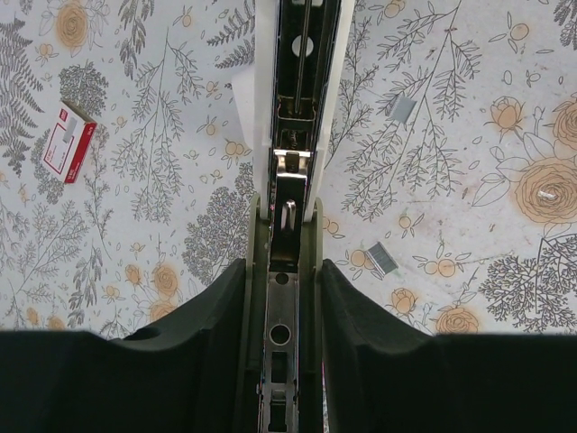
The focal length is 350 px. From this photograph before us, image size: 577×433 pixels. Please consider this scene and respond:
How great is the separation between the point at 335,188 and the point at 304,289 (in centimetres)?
14.5

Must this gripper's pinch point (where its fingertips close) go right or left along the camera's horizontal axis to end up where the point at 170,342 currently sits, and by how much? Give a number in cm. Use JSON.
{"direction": "left", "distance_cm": 1.9}

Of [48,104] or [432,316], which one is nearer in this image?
[432,316]

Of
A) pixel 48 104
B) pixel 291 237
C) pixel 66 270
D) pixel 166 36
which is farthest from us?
pixel 66 270

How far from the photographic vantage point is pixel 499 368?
3.2 centimetres

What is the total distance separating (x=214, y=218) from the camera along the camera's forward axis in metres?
0.30

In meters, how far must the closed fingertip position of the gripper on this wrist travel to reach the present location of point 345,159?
0.13

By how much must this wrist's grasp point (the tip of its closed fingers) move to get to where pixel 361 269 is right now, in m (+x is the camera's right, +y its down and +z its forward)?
(0.056, 0.017, 0.113)

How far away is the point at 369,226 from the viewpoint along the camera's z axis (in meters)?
0.26

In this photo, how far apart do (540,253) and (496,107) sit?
3.77 inches

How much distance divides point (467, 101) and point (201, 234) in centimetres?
22.6

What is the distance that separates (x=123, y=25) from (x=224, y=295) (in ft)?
1.00

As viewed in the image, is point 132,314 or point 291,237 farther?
point 132,314

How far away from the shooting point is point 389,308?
0.851ft

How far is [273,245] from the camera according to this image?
0.13 meters

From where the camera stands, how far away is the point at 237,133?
0.917ft

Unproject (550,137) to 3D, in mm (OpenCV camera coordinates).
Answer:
(156, -50, 209)

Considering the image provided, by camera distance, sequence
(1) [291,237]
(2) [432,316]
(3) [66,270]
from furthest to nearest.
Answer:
(3) [66,270], (2) [432,316], (1) [291,237]

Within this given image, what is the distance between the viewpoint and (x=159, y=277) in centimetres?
33.1

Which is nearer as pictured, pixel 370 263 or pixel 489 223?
pixel 489 223

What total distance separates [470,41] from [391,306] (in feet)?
0.60

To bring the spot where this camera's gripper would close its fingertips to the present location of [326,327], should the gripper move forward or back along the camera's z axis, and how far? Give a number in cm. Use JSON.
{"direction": "back", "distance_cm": 3.4}

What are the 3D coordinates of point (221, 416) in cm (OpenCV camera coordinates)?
(-1.8, 5.1, 9.2)

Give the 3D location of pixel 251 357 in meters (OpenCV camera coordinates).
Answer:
(-0.012, 0.043, 0.111)

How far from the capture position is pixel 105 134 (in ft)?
1.07

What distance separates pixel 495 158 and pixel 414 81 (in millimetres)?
72

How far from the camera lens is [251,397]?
0.10 meters
